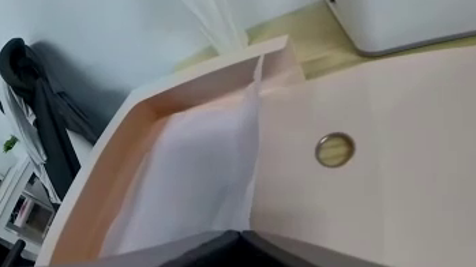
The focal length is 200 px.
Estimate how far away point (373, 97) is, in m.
0.156
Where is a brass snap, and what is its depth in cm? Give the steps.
Position in the image: (334, 146)
Endpoints: (316, 159), (352, 141)
Size in the image = √((352 - 316)² + (159 - 141)²) = 40 px
Actual size ≈ 3.0 cm
Distance from the camera = focal length × actual size / size in the image = 200 × 3.0 / 40 = 15.0 cm
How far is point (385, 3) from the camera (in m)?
0.139
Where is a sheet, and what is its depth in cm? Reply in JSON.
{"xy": [191, 169], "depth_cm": 20.0}
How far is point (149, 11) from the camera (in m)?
0.375
